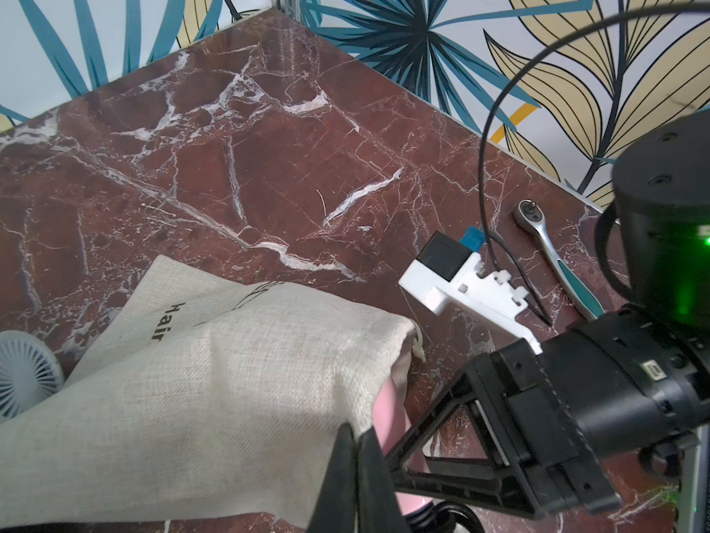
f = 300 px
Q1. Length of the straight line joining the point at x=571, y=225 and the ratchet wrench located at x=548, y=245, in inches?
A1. ~2.4 in

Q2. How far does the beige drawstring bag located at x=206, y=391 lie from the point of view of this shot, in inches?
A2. ~5.2 in

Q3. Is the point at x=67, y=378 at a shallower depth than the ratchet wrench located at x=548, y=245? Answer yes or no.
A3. yes

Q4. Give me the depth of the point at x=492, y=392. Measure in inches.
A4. ~5.8 in

